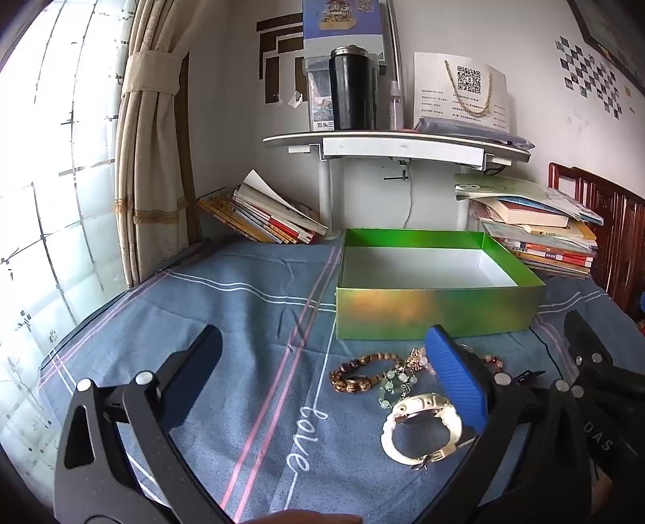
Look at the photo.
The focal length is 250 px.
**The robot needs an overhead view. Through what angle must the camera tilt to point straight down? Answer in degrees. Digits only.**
65

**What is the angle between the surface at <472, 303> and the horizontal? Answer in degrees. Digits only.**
89

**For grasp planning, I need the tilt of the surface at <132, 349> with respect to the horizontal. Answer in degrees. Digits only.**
0

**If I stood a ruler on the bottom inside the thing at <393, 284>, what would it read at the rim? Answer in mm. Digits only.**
70

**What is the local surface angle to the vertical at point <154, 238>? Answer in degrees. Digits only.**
13

